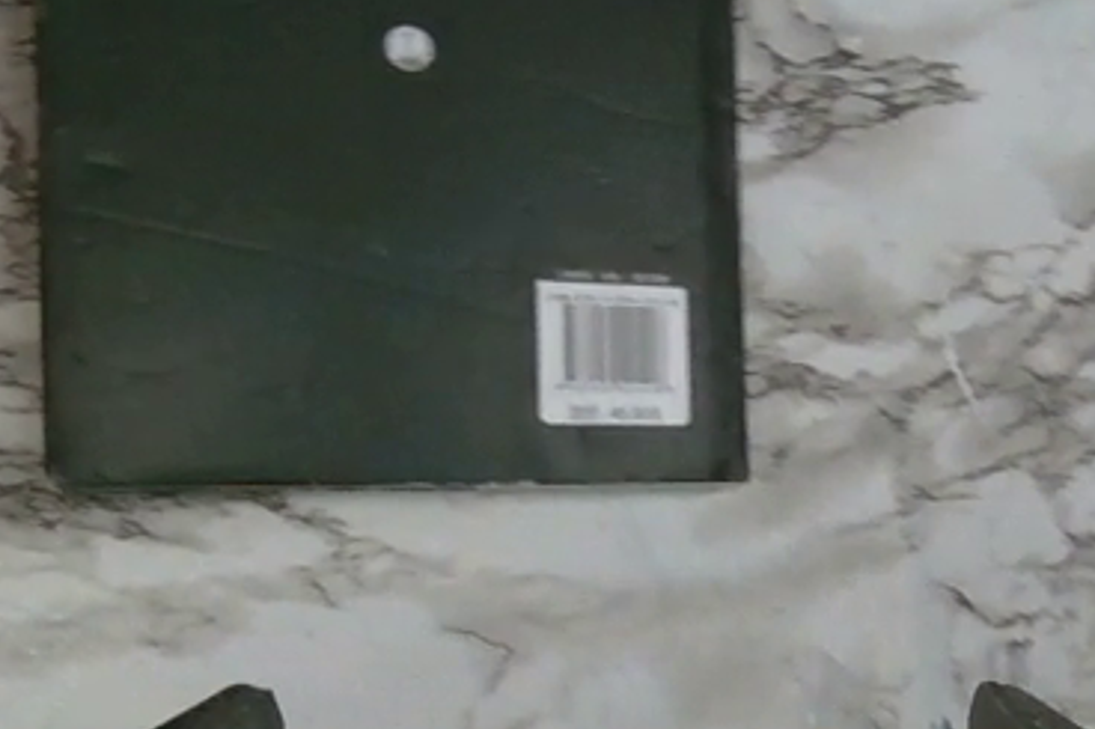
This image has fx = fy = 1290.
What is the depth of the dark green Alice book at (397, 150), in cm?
27.6
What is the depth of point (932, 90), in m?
0.341
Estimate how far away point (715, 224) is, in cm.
30.1
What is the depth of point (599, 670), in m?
0.307
